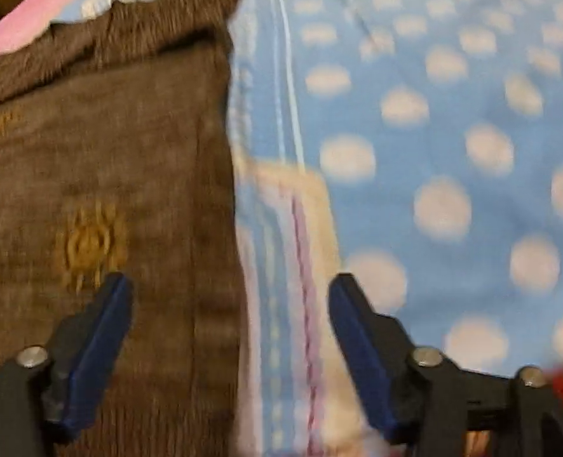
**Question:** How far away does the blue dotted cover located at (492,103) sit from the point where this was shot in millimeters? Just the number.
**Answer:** 203

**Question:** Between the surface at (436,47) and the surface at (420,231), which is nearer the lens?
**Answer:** surface at (420,231)

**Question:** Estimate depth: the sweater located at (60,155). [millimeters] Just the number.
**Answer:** 243

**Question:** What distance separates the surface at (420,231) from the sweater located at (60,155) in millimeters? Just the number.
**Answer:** 241

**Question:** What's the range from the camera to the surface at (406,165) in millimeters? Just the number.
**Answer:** 198

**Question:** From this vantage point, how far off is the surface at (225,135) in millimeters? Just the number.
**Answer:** 225

